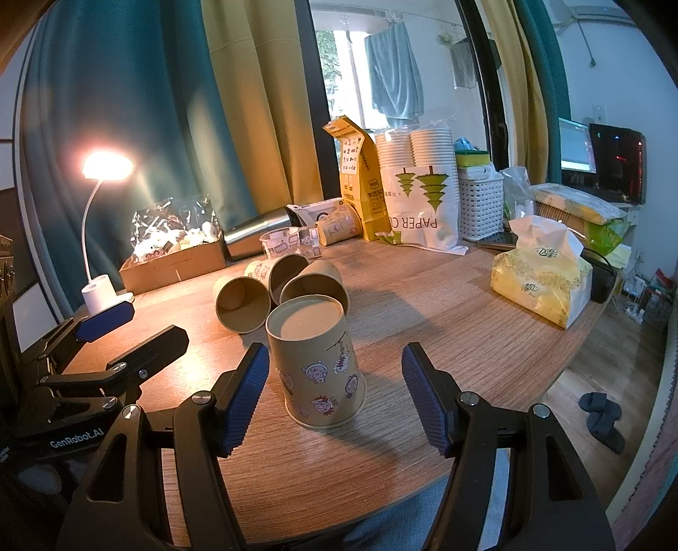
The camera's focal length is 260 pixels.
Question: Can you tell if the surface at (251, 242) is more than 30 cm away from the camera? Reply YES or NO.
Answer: YES

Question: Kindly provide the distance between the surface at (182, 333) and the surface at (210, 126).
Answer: Looks like 48.8 cm.

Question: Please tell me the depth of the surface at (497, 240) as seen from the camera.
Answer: The camera is 39.3 cm from the surface at (497, 240).

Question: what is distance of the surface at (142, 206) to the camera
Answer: Maybe 47.5 cm.

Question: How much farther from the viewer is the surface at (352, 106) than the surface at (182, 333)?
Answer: by 163.7 cm

